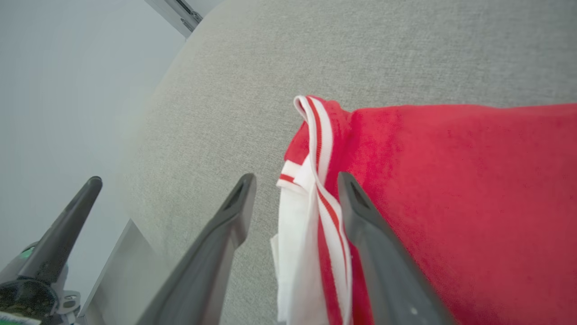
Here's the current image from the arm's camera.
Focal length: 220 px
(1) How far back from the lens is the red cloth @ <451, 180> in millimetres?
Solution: 119
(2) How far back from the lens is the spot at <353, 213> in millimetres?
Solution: 83
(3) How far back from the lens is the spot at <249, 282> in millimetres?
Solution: 183
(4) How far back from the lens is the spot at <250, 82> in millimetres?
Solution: 263
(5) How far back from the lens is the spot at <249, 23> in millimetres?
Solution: 326
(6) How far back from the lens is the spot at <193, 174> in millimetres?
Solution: 267
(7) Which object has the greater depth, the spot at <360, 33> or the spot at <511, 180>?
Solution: spot at <360, 33>
